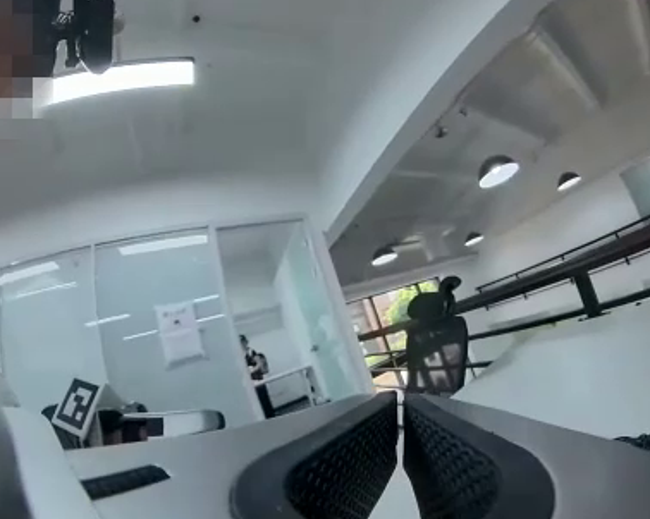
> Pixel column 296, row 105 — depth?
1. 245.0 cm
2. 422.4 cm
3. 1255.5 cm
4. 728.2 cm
1
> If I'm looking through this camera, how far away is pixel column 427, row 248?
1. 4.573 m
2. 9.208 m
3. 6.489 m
1
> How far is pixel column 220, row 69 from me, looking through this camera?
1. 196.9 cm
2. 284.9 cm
1
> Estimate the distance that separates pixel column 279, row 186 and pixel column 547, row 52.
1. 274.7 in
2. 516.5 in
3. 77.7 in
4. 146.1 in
4
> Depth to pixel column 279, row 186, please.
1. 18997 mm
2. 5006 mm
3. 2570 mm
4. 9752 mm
3
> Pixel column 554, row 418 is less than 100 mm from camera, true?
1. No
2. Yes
1
